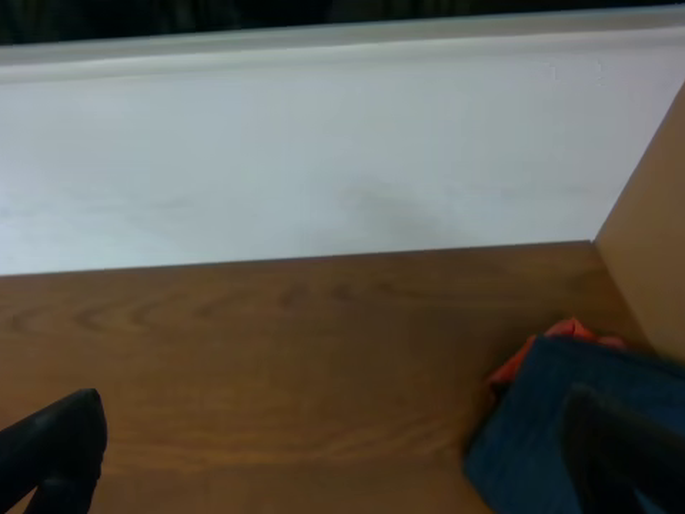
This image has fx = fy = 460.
closer: the surface at [74, 489] or the surface at [630, 232]:
The surface at [74, 489]
greater camera distance (the surface at [371, 279], the surface at [508, 447]):
The surface at [371, 279]
distant one of the surface at [164, 166], the surface at [333, 239]:
The surface at [333, 239]
the surface at [582, 257] z distance from camera:
830 millimetres
